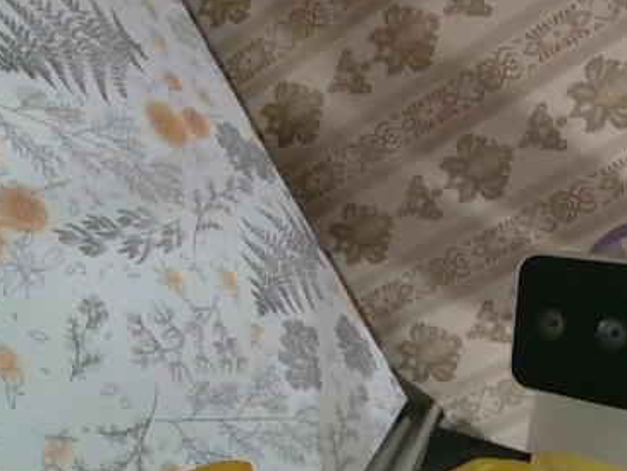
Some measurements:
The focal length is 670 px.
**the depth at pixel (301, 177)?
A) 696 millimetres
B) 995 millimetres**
A

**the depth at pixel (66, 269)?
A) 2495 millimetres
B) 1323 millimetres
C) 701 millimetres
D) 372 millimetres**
D

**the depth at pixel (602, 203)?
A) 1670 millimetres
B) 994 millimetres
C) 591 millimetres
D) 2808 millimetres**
C

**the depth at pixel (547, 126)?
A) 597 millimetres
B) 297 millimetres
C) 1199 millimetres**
A

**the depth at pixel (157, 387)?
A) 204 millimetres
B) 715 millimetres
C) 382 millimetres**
C

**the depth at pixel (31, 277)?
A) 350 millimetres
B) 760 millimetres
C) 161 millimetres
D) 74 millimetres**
A

